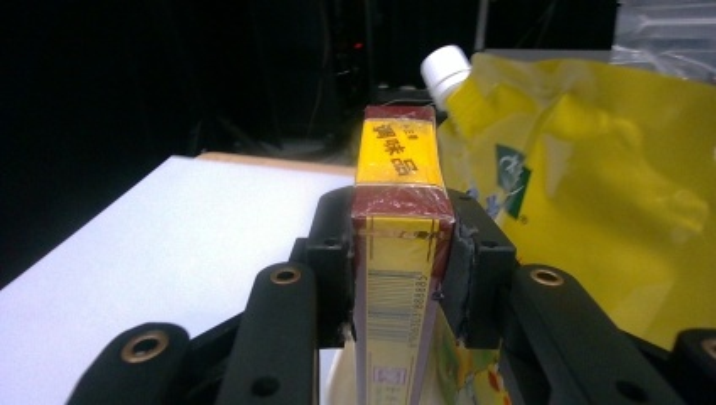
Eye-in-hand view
**Determine the distance from the slim cardboard box at <397, 253> to the spot at <645, 61>. (in inches)**
About 6.8 inches, straight-line.

**The slim cardboard box at <397, 253> — depth, in inches?**
It's about 3.2 inches away.

**Give me the depth of the spot at <117, 178>. (in inches)**
It's about 46.1 inches away.

**What's the additional depth of the spot at <645, 61> compared with the spot at <340, 292>, in inches?**
The spot at <645, 61> is 3.8 inches farther back.

**Could you work out the distance between the spot at <340, 292> and the spot at <132, 54>, in inches?**
Roughly 56.2 inches.

